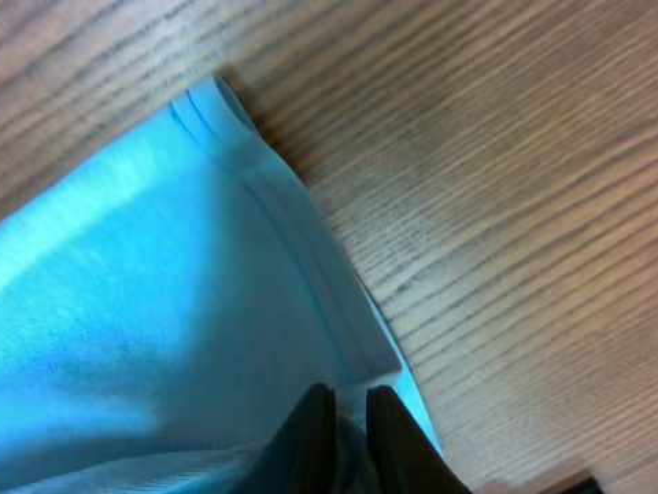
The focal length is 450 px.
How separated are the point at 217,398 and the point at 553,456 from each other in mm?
196

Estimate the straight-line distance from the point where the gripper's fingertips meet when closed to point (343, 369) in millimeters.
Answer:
104

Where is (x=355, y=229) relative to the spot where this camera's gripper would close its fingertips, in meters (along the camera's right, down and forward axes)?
(0.006, -0.041, 0.080)

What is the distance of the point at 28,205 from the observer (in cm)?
15.7

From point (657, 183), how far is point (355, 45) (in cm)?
13.9

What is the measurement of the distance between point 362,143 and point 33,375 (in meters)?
0.16

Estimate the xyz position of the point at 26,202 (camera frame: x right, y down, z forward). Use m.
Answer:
(-0.104, -0.015, 0.158)

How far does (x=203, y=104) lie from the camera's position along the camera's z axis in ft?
0.48

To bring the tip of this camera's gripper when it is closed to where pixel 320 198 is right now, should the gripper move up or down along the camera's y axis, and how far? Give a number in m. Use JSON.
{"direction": "up", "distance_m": 0.053}

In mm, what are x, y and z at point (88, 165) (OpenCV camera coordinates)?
(-81, -27, 153)

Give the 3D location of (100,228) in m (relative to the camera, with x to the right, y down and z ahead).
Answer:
(-0.081, -0.007, 0.161)

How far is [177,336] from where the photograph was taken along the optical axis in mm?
183

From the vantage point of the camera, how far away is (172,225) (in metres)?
0.16

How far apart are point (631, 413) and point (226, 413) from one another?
222mm

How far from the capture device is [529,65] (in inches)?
6.02

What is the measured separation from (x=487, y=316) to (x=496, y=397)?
0.05 m

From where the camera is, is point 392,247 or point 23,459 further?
point 23,459

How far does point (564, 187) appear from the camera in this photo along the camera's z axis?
176mm

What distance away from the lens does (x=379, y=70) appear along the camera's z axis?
0.15 meters

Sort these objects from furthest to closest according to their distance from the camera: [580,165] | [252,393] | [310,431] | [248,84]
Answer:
[252,393] → [580,165] → [248,84] → [310,431]

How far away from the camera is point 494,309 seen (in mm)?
200

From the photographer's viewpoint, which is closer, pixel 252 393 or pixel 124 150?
pixel 124 150

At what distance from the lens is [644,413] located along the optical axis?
0.24 m

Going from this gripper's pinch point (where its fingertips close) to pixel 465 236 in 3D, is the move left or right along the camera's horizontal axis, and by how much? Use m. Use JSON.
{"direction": "right", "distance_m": 0.052}

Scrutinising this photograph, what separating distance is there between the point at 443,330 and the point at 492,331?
2.5cm

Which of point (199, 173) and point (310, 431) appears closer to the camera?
point (310, 431)

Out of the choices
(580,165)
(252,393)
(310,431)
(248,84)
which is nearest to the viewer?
(310,431)
